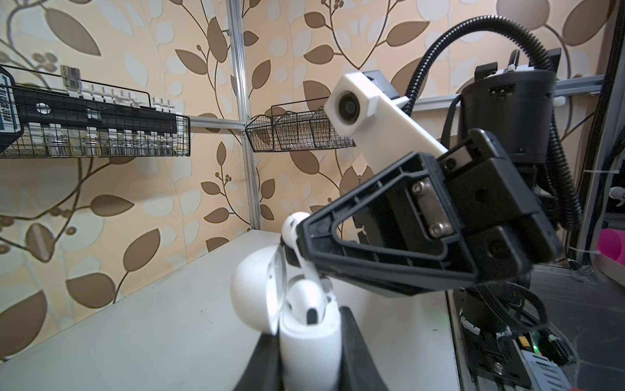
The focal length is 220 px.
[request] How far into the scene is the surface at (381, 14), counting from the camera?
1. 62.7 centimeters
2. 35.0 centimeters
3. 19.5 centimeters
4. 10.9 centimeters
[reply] 1
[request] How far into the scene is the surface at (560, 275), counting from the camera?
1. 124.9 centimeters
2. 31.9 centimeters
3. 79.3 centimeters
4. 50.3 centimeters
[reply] 4
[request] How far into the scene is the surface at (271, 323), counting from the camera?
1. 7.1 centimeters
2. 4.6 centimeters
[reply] 1
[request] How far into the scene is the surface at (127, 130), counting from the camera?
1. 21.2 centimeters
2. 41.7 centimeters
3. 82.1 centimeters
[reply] 2
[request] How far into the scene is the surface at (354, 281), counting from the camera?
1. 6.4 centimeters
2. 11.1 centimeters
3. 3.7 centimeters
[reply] 2
